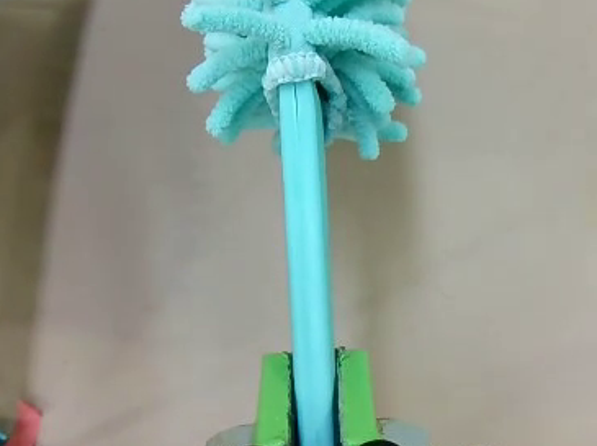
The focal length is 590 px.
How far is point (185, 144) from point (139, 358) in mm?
150

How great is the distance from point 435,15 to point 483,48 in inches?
1.66

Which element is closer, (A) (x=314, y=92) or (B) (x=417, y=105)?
(A) (x=314, y=92)

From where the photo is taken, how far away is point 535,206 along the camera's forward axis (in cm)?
36.0

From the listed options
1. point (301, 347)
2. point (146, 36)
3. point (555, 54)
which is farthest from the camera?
point (146, 36)

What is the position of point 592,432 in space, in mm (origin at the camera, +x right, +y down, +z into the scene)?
(183, 129, 321)

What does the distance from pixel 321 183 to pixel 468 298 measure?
0.247 meters

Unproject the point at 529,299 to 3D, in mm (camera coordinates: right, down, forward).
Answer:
(143, 47, 348)

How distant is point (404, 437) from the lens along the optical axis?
0.114 metres

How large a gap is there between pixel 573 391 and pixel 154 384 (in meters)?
0.265

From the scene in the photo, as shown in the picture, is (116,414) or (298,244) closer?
(298,244)

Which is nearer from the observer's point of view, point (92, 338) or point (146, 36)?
point (92, 338)

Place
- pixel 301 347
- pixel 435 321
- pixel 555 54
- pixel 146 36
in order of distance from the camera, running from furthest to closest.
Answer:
pixel 146 36
pixel 555 54
pixel 435 321
pixel 301 347

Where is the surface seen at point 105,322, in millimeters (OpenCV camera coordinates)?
(-130, 68, 385)

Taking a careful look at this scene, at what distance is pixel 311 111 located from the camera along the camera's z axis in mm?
134

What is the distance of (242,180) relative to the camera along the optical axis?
1.293 ft

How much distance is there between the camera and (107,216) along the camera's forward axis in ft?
1.324

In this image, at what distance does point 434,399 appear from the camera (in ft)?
1.124

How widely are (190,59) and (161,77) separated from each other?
0.026 meters

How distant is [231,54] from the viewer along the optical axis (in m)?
0.142

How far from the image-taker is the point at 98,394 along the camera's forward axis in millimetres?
373

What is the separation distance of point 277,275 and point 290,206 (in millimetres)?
245

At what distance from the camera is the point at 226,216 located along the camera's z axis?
390mm
